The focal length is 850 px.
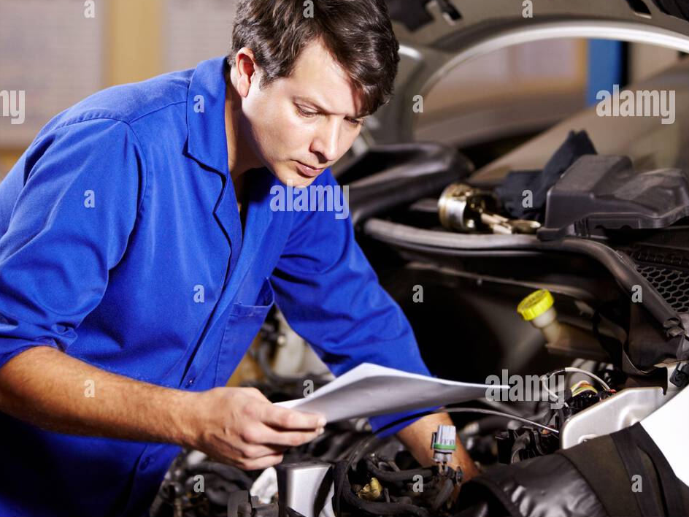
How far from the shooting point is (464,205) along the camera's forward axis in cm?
159

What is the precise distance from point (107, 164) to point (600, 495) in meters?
0.67

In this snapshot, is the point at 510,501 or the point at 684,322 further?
the point at 684,322

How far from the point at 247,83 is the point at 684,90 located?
104 cm

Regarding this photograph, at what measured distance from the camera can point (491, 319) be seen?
1.71 m

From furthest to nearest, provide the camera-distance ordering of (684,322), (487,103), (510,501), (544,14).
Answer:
(487,103) → (544,14) → (684,322) → (510,501)

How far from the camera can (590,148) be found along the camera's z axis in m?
1.60

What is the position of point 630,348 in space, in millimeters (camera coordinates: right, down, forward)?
(375, 118, 1136)

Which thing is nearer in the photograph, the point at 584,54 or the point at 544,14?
the point at 544,14

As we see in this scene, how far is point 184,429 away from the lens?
0.90 m

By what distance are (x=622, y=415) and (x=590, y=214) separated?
43cm

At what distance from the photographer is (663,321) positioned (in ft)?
3.57

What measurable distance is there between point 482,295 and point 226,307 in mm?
612

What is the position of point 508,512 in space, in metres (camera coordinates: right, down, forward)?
(0.16, 0.26, 0.87)

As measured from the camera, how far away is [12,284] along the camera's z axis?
0.95 meters

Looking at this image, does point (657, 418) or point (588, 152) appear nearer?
point (657, 418)

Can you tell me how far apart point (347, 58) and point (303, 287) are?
0.46m

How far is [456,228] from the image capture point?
1604 millimetres

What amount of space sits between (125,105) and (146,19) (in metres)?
3.24

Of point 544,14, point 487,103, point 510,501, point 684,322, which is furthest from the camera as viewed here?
point 487,103

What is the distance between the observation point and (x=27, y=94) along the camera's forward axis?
4170mm

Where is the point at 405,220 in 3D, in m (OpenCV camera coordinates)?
(0.13, -0.08, 1.82)

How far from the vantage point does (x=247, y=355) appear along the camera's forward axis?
2013 mm
